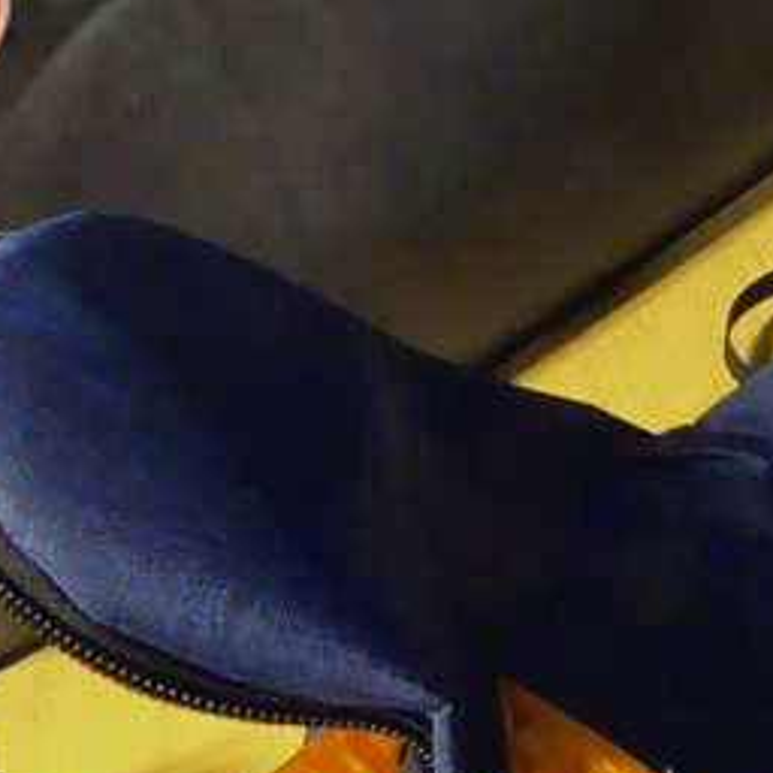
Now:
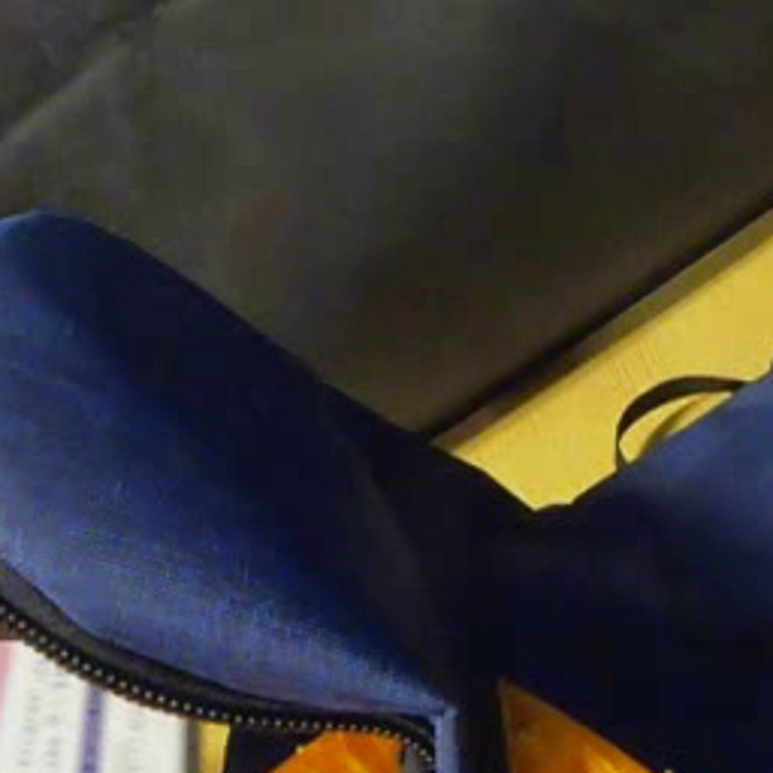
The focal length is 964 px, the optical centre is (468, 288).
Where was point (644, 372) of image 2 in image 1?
[759, 260]
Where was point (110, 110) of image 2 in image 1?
[181, 3]
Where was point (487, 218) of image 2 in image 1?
[586, 105]
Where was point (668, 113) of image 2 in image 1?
out of view
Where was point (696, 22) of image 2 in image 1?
out of view
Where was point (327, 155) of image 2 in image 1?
[413, 41]
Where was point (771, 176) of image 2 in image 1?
out of view
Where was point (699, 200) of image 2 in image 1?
out of view
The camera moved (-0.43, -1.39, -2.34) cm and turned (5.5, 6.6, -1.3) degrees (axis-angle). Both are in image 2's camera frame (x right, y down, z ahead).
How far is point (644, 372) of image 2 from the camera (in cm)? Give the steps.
Same point in image 1: (759, 260)
Lens distortion: too large to triangulate
Estimated depth ~ 50.0 cm
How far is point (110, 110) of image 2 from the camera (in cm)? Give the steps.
Same point in image 1: (181, 3)
Lens distortion: too large to triangulate
Estimated depth ~ 39.1 cm
